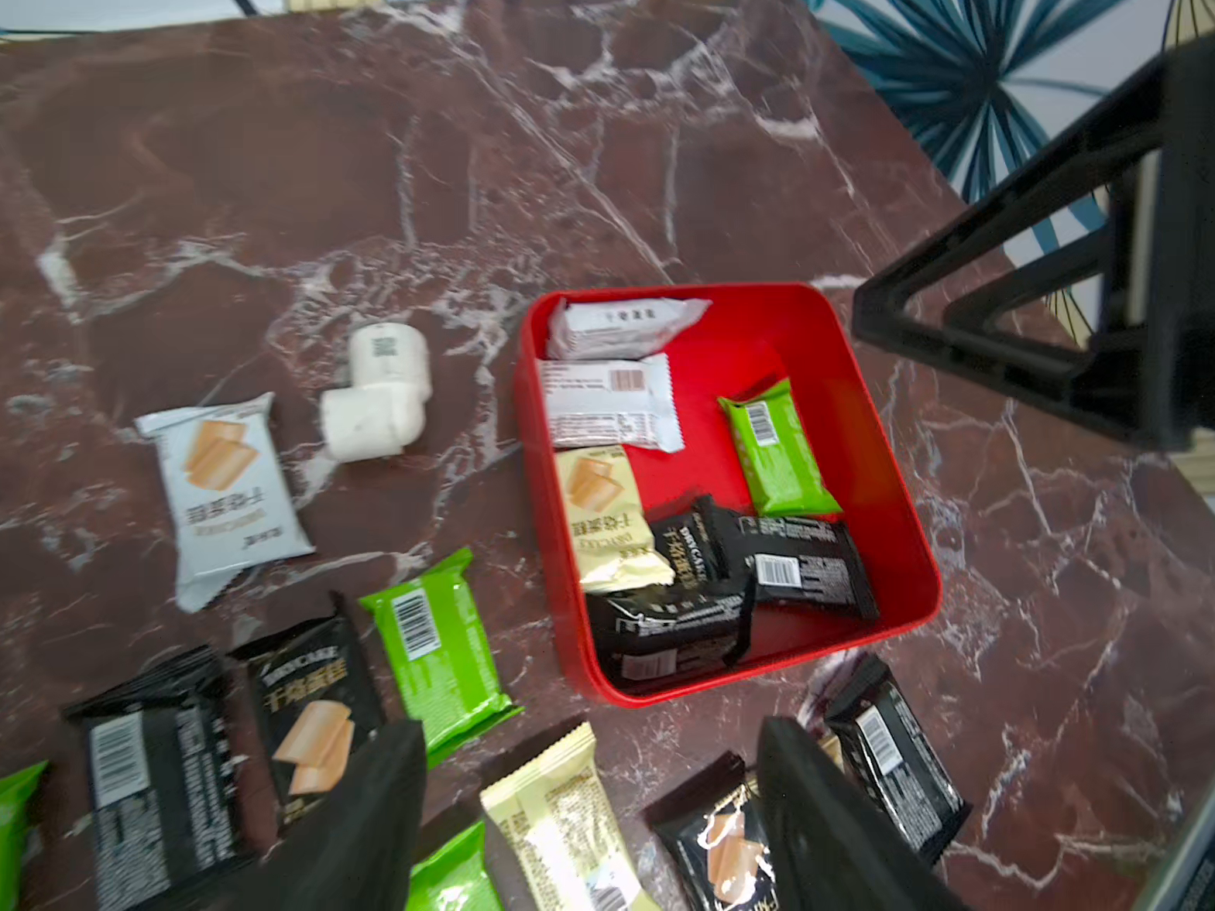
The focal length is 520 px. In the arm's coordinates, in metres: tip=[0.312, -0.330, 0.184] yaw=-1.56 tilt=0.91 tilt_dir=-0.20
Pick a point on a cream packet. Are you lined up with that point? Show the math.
Cream packet: pixel (546, 806)
Spot straight below the gripper: (499, 710)
Error right in the image ≈ 0.023 m
Error up in the image ≈ -0.035 m
Image right, in the arm's axes = (cos(yaw), sin(yaw)) = (cos(-1.56), sin(-1.56)) = (0.011, -1.000)
Image up, in the arm's axes = (-sin(yaw), cos(yaw)) = (1.000, 0.011)
Move = error right × image right + error up × image up = 0.023 × (0.011, -1.000) + (-0.035) × (1.000, 0.011) = (-0.035, -0.023) m
Goal = tip + move = (0.312, -0.330) + (-0.035, -0.023) = (0.277, -0.353) m
Length of the move = √((-0.035)² + (-0.023)²) = 0.042 m
Lined up (within 0.02 m)? 0.042 ≥ 0.02, so no
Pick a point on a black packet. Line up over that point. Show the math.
Black packet: pixel (164, 796)
Spot straight below the gripper: (499, 710)
Error right in the image ≈ -0.123 m
Error up in the image ≈ -0.027 m
Image right, in the arm's axes = (cos(yaw), sin(yaw)) = (cos(-1.56), sin(-1.56)) = (0.011, -1.000)
Image up, in the arm's axes = (-sin(yaw), cos(yaw)) = (1.000, 0.011)
Move = error right × image right + error up × image up = -0.123 × (0.011, -1.000) + (-0.027) × (1.000, 0.011) = (-0.028, 0.123) m
Goal = tip + move = (0.312, -0.330) + (-0.028, 0.123) = (0.284, -0.207) m
Length of the move = √((-0.028)² + 0.123²) = 0.126 m
Already lined up (within 0.02 m)? 0.126 ≥ 0.02, so no
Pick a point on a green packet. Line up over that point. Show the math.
Green packet: pixel (427, 618)
Spot straight below the gripper: (499, 710)
Error right in the image ≈ -0.035 m
Error up in the image ≈ 0.036 m
Image right, in the arm's axes = (cos(yaw), sin(yaw)) = (cos(-1.56), sin(-1.56)) = (0.011, -1.000)
Image up, in the arm's axes = (-sin(yaw), cos(yaw)) = (1.000, 0.011)
Move = error right × image right + error up × image up = -0.035 × (0.011, -1.000) + 0.036 × (1.000, 0.011) = (0.036, 0.035) m
Goal = tip + move = (0.312, -0.330) + (0.036, 0.035) = (0.348, -0.295) m
Length of the move = √(0.036² + 0.035²) = 0.050 m
Already lined up (within 0.02 m)? 0.050 ≥ 0.02, so no
